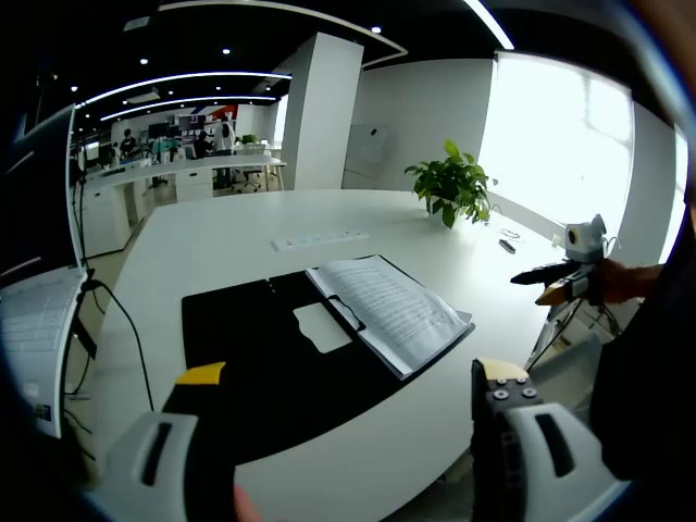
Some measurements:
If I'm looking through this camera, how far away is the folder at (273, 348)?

The folder at (273, 348) sits about 30.6 centimeters away.

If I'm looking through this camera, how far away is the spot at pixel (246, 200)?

The spot at pixel (246, 200) sits about 90.2 centimeters away.

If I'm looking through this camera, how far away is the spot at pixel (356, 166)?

The spot at pixel (356, 166) sits about 362.1 centimeters away.

